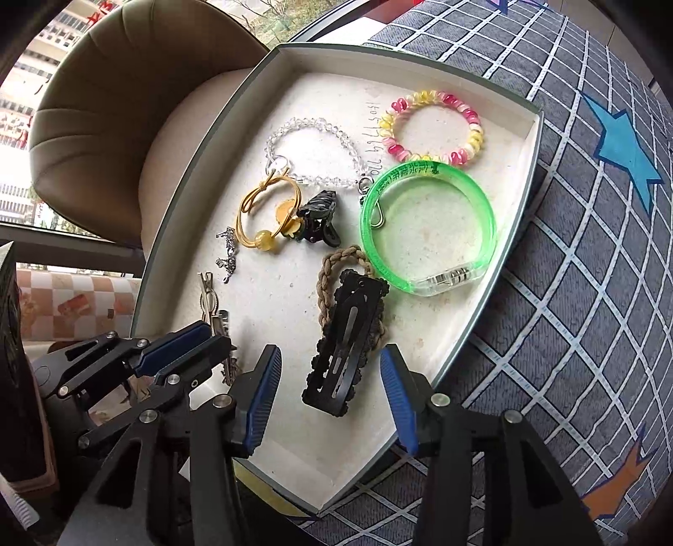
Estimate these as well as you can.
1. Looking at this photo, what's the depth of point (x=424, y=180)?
Approximately 140 millimeters.
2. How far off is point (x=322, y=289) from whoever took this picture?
Approximately 150 millimeters.
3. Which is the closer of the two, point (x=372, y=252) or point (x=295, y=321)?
Point (x=372, y=252).
